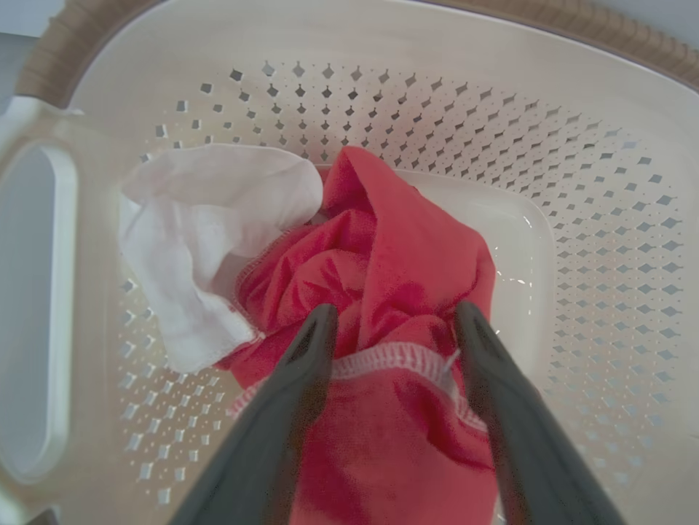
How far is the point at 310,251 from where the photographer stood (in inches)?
5.19

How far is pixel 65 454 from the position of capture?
0.491 ft

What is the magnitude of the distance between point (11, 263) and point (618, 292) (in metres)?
0.371

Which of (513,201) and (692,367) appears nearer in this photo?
(692,367)

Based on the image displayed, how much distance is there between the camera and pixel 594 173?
0.171 metres

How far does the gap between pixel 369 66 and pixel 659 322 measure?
7.35 inches

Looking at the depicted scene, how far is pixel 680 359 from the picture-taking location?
0.482 feet

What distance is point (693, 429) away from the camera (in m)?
0.139

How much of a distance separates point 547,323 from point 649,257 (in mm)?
76

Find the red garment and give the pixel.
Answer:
[402, 241]

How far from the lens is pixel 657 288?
0.517 feet

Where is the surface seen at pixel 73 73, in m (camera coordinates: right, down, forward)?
(-0.097, -0.067, 0.130)

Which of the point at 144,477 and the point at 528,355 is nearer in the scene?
the point at 144,477

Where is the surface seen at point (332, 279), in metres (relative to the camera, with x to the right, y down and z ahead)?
(-0.005, 0.006, 0.119)

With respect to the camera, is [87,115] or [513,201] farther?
[513,201]

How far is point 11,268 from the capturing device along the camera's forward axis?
244 mm

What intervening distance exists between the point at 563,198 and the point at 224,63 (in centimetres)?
18.9

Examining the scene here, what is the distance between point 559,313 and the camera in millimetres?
211
